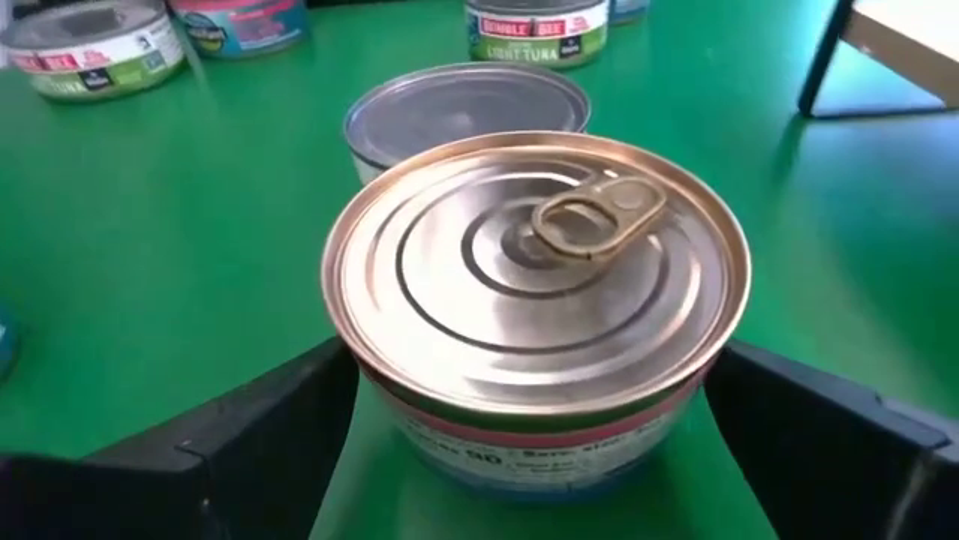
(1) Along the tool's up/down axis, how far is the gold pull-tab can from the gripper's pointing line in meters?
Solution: From the hand camera's perspective, the gold pull-tab can is offset from the gripper centerline by 0.02 metres up.
